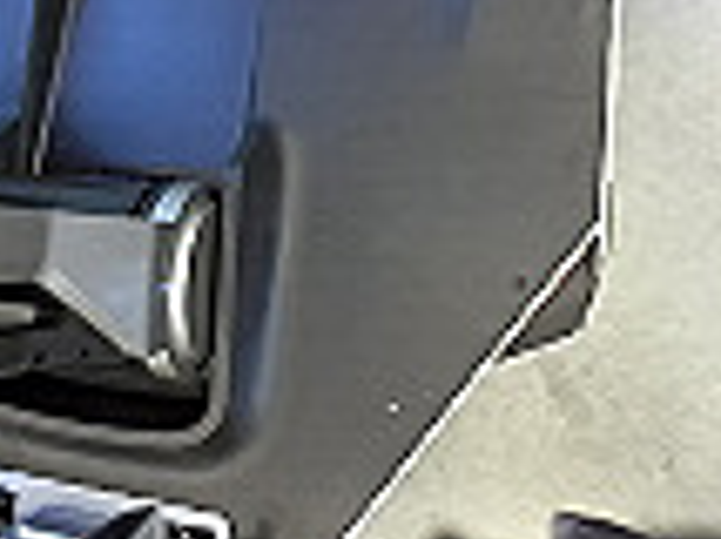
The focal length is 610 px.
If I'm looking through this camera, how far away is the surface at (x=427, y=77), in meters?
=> 0.465 meters
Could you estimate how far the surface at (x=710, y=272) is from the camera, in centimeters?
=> 67.9 centimeters
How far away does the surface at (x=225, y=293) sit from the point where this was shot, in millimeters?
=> 436 millimeters
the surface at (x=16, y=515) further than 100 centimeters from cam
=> no
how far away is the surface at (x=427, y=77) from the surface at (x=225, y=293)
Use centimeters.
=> 22.1 centimeters
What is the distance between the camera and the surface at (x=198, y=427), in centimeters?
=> 43.3 centimeters
